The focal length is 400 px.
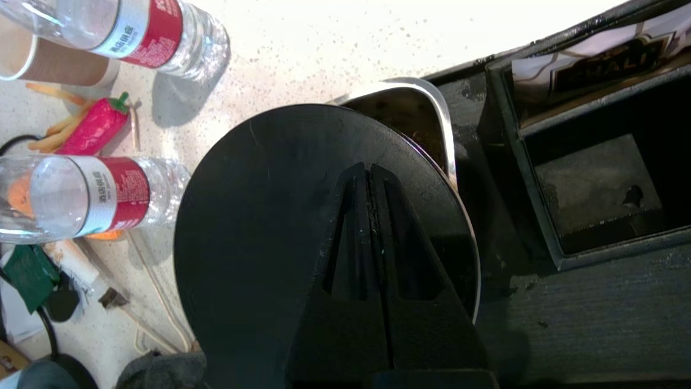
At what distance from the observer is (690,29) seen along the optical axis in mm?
196

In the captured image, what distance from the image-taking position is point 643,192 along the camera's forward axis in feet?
0.843

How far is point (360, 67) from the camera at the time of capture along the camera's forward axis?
0.322 metres

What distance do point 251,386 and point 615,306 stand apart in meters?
0.254

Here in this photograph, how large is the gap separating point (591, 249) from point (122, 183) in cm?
33.7

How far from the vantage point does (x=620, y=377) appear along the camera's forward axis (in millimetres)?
273

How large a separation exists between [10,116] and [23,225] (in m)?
0.336

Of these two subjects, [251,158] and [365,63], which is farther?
[365,63]

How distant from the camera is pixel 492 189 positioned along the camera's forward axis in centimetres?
29.1

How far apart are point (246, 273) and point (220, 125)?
0.262 metres

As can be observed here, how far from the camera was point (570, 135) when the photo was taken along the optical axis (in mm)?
259

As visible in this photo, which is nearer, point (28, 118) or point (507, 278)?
point (507, 278)

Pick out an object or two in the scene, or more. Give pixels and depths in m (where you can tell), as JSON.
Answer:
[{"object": "tan paper cup", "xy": [23, 60], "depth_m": 0.342}, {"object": "spout", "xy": [424, 115]}]

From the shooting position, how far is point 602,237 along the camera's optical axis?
24.9 cm

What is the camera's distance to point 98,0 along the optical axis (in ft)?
0.817

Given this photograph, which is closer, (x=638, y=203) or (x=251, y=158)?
(x=251, y=158)

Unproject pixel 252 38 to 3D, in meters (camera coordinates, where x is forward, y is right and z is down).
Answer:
(0.355, -0.085, -0.141)

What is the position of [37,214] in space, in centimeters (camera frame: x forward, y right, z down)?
(25.8, -20.9, 1.3)
